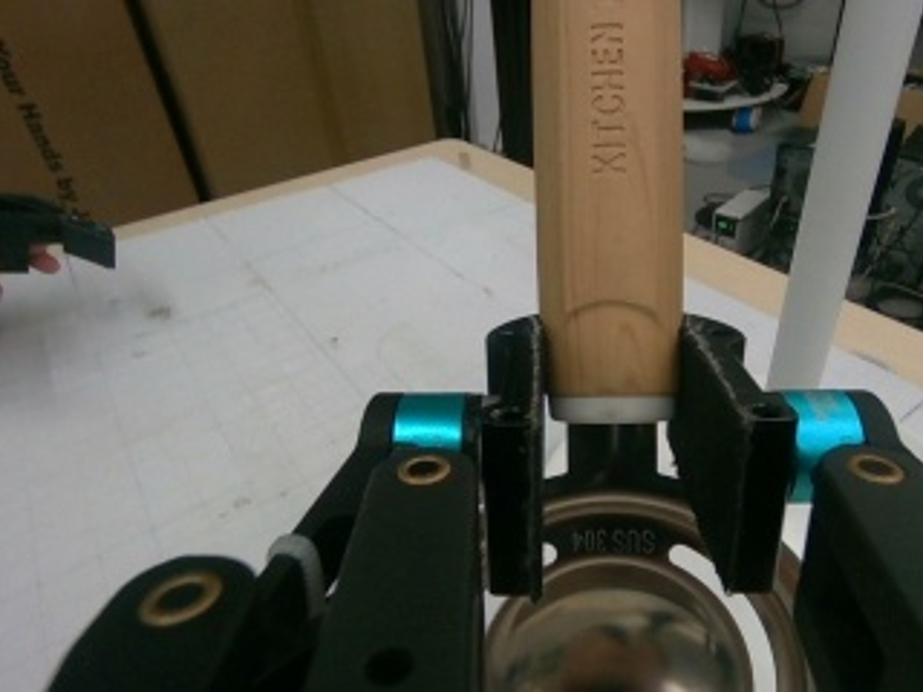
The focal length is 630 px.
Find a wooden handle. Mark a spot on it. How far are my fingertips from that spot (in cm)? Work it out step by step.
Where the fingertips would meet: pixel (594, 381), depth ≈ 11.2 cm
Wooden handle: pixel (607, 41), depth ≈ 9.6 cm
Forward = object depth − fingertip depth = 9.6 − 11.2 = -1.6 cm
Right of the fingertips ≈ 0.1 cm
Down from the fingertips ≈ -5.3 cm
Distance = √(forward² + right² + down²) = √((-1.6)² + 0.1² + (-5.3)²) = 5.5 cm
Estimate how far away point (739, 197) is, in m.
1.899
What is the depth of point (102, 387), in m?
0.407
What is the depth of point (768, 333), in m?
0.404
